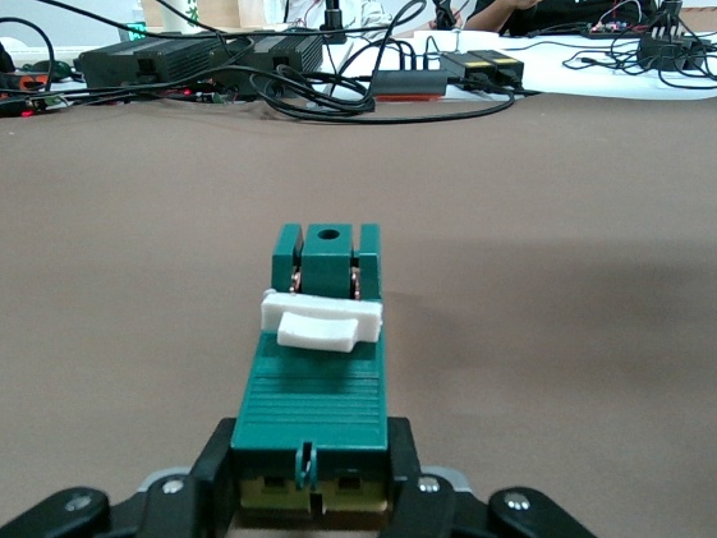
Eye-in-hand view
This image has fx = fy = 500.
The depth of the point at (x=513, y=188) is 0.36 meters.
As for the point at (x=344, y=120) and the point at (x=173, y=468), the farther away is the point at (x=344, y=120).
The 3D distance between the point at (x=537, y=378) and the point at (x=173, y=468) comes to 0.14 meters.
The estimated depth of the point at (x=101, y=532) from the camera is 0.10 meters.
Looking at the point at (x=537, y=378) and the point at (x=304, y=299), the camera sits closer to the point at (x=304, y=299).
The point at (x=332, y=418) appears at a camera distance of 0.14 meters.
